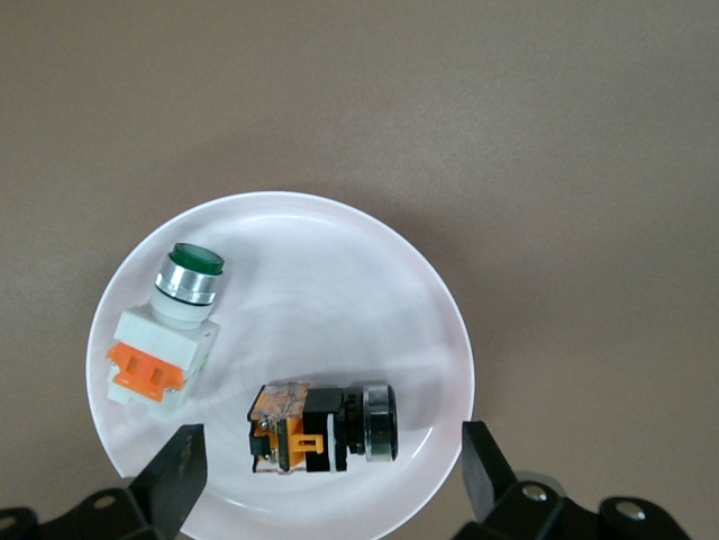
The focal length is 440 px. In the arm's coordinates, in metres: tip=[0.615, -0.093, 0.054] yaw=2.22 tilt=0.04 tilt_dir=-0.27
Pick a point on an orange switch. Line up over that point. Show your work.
Orange switch: at (321, 425)
Spot straight below the gripper: (343, 371)
Error right in the image ~ -0.007 m
Error up in the image ~ -0.013 m
Image right, in the arm's axes = (cos(yaw), sin(yaw)) = (cos(2.22), sin(2.22)) = (-0.605, 0.797)
Image up, in the arm's axes = (-sin(yaw), cos(yaw)) = (-0.797, -0.605)
Move = error right * image right + error up * image up = -0.007 * (-0.605, 0.797) + (-0.013) * (-0.797, -0.605) = (0.015, 0.002) m
New position = tip + move = (0.615, -0.093) + (0.015, 0.002) = (0.630, -0.091) m
Length of the move = sqrt(0.015**2 + 0.002**2) = 0.015 m
Lined up already (within 0.02 m)? 0.015 < 0.02, so yes
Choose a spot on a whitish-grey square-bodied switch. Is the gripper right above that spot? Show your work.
Whitish-grey square-bodied switch: at (166, 334)
Spot straight below the gripper: (343, 371)
Error right in the image ~ -0.075 m
Error up in the image ~ 0.028 m
Image right, in the arm's axes = (cos(yaw), sin(yaw)) = (cos(2.22), sin(2.22)) = (-0.605, 0.797)
Image up, in the arm's axes = (-sin(yaw), cos(yaw)) = (-0.797, -0.605)
Move = error right * image right + error up * image up = -0.075 * (-0.605, 0.797) + 0.028 * (-0.797, -0.605) = (0.023, -0.077) m
New position = tip + move = (0.615, -0.093) + (0.023, -0.077) = (0.638, -0.170) m
Length of the move = sqrt(0.023**2 + (-0.077)**2) = 0.080 m
Lined up (within 0.02 m)? 0.080 >= 0.02, so no
